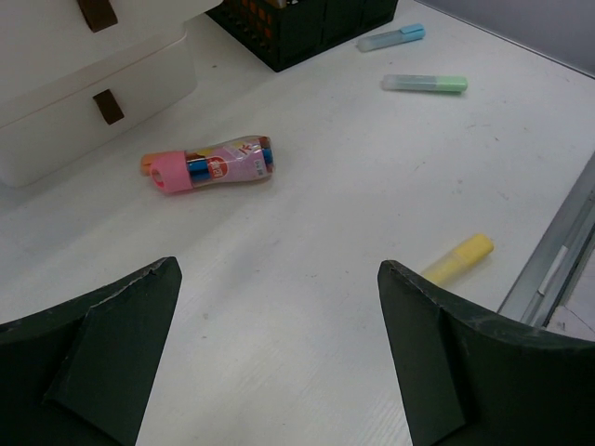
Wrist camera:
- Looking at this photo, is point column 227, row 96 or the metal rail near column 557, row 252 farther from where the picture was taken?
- point column 227, row 96
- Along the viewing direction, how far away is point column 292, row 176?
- 43 cm
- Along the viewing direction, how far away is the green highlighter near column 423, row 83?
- 52 cm
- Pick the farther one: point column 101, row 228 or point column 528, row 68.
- point column 528, row 68
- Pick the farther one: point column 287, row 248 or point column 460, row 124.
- point column 460, row 124
